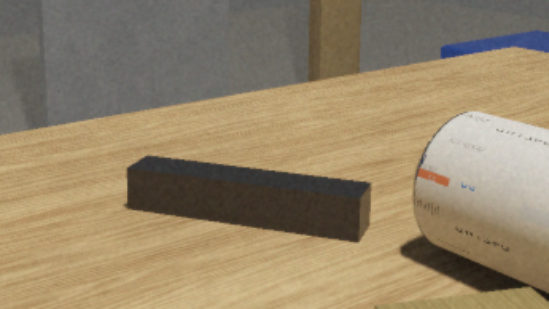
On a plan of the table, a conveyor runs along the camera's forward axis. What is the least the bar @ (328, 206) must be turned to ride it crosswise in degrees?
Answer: roughly 19 degrees
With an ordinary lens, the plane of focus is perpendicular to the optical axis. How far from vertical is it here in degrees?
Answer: roughly 18 degrees
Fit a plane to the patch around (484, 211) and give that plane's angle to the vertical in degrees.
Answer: roughly 7 degrees
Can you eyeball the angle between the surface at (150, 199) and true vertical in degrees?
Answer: roughly 0 degrees
